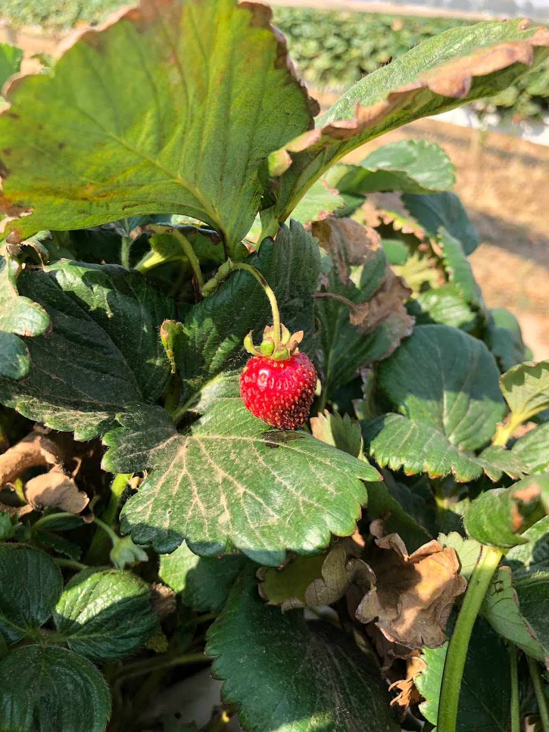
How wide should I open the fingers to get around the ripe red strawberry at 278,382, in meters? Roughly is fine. About 0.02 meters across.
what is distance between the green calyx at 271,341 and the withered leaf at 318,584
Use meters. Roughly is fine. It comes to 0.09 meters.
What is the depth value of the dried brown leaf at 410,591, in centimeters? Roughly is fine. It's 34 centimeters away.
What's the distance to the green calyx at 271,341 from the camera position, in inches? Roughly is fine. Roughly 12 inches from the viewpoint.
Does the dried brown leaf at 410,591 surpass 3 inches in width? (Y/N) N
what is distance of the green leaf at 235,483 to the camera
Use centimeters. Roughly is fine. Depth: 31 centimeters.
